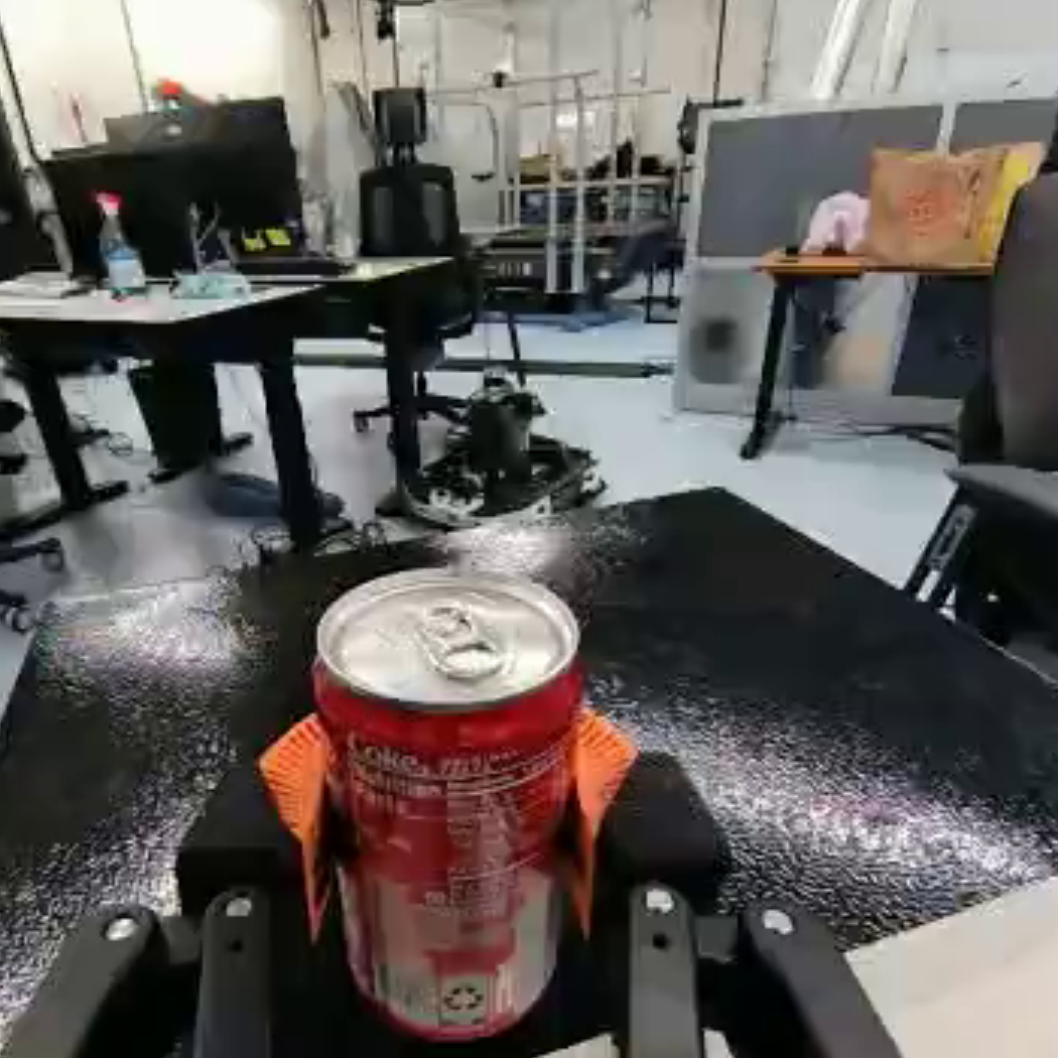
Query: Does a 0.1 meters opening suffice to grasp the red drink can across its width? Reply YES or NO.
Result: YES
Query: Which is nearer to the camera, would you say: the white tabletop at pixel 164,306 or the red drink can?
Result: The red drink can
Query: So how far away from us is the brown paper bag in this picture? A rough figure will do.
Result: Around 2.2 meters
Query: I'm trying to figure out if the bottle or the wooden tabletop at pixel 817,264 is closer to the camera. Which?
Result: The bottle
